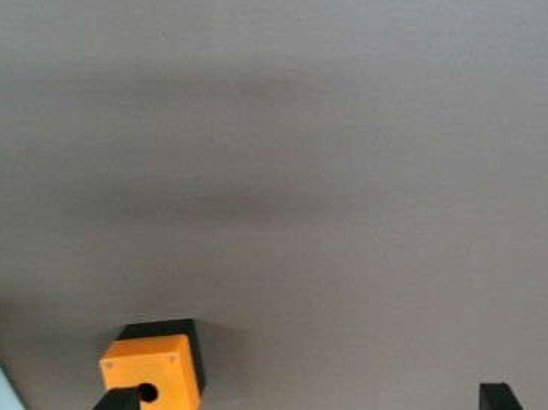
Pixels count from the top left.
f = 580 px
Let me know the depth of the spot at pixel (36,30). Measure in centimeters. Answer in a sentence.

The camera sees the spot at pixel (36,30) at a depth of 52.2 cm.

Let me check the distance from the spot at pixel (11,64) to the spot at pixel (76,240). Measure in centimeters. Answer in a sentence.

A string stretched from the spot at pixel (11,64) to the spot at pixel (76,240) would measure 17.1 cm.

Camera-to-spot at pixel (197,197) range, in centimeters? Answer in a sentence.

The distance between the camera and the spot at pixel (197,197) comes out to 55.4 cm.

